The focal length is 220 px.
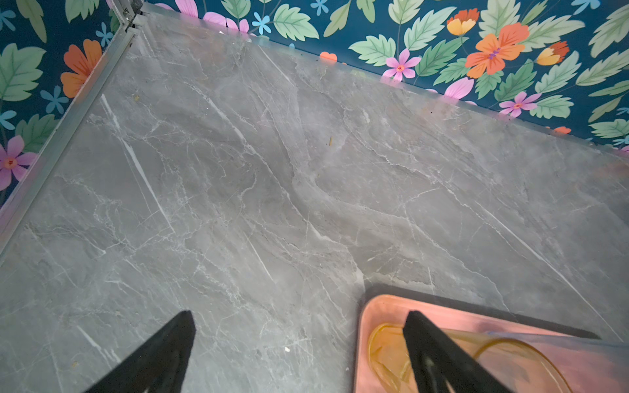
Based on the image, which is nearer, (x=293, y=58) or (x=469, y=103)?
(x=293, y=58)

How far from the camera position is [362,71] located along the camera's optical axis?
1.318 ft

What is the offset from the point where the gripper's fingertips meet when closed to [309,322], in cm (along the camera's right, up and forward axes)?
(0.9, -8.2, 15.8)

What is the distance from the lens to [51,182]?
25.1 centimetres

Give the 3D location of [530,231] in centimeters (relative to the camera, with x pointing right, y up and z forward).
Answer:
(36.0, -4.9, 34.6)

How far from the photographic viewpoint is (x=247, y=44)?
367 mm

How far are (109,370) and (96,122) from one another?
0.267 m

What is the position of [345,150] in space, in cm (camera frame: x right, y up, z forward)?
(6.6, 6.8, 33.3)

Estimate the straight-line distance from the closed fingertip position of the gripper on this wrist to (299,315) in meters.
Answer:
0.176

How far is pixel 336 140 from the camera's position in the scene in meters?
0.336

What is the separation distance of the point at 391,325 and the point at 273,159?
0.246 m

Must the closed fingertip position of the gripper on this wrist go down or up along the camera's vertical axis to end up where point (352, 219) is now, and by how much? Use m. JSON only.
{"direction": "up", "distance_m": 0.024}

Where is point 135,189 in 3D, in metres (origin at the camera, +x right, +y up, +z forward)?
(-0.200, 0.010, 0.265)

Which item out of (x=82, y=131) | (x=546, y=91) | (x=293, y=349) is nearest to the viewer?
(x=293, y=349)

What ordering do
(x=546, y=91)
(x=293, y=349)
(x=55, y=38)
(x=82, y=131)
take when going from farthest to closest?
(x=546, y=91) → (x=55, y=38) → (x=82, y=131) → (x=293, y=349)

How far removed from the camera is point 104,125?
11.12 inches

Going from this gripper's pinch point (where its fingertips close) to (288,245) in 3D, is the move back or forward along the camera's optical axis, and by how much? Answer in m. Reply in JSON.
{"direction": "forward", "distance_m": 0.181}

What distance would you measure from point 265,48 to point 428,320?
0.414 m

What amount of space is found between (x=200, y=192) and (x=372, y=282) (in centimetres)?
24.2

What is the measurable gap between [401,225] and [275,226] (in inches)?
6.95

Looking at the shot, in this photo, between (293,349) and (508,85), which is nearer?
(293,349)

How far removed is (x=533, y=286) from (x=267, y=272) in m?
0.381

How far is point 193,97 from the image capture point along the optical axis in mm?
317

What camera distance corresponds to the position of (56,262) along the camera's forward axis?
0.750 ft

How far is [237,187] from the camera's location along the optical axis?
287 mm

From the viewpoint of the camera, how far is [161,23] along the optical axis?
349 mm
